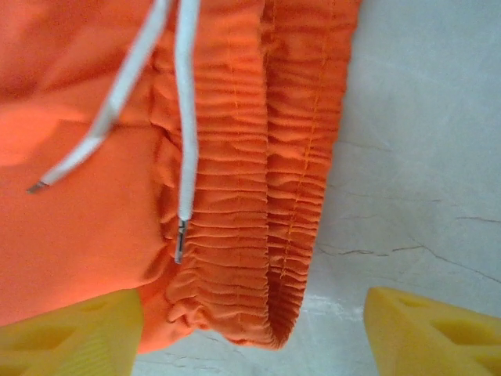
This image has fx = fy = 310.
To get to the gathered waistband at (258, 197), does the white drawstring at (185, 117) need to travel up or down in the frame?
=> down
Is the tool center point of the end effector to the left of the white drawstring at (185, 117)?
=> no
